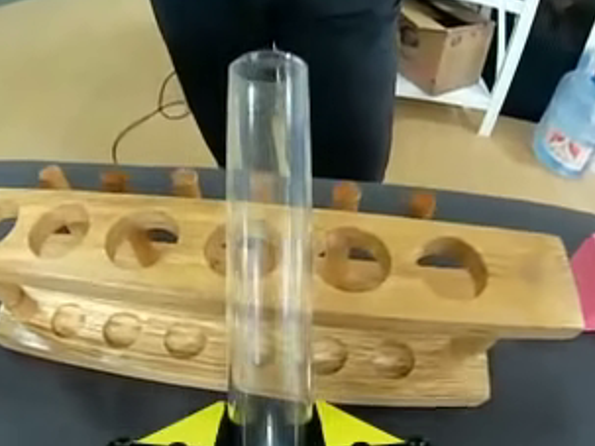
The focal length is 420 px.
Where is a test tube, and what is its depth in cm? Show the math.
Location: (268, 87)
Endpoints: (228, 371), (311, 371)
Span in the image = 311 - 228 = 83 px
Real span: about 2.0 cm
Distance from the camera = focal length * real span / span in the image = 420 * 2.0 / 83 = 10.1 cm
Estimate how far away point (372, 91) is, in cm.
54.4
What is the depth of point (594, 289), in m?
0.18
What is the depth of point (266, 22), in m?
0.48
